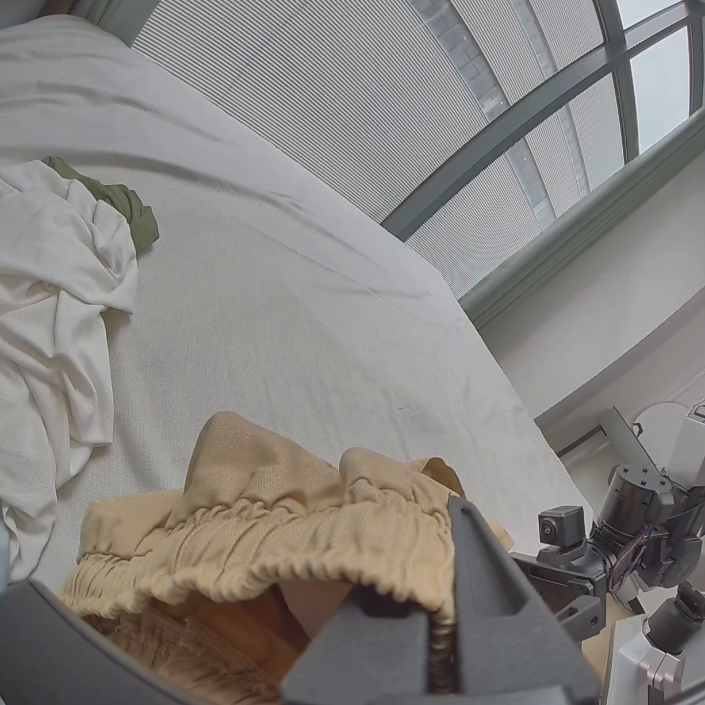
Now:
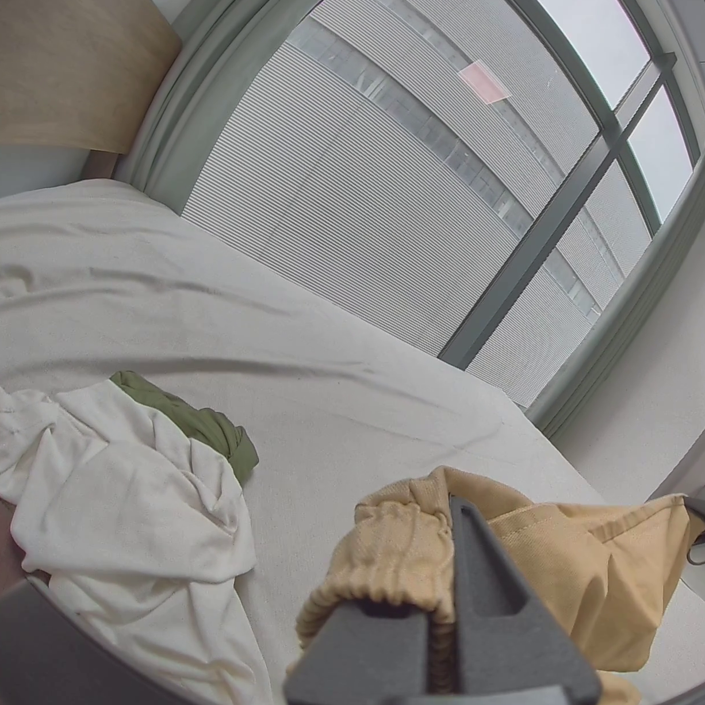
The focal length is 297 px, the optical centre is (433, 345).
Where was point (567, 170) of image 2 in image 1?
[560, 67]
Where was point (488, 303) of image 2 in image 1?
[441, 178]
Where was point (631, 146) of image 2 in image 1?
[631, 68]
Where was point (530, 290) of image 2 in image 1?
[487, 175]
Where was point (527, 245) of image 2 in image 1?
[495, 128]
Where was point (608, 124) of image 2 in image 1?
[614, 39]
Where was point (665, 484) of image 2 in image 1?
[572, 398]
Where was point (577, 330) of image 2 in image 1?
[527, 230]
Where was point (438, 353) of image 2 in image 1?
[381, 220]
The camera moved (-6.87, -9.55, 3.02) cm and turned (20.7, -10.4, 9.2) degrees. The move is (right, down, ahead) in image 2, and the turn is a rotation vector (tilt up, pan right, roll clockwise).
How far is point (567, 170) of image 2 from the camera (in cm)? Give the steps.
Same point in image 1: (560, 67)
Lens distortion: too large to triangulate
Depth by eye ≈ 138.3 cm
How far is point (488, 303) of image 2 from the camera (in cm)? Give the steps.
Same point in image 1: (441, 178)
Lens distortion: too large to triangulate
Depth by eye ≈ 147.6 cm
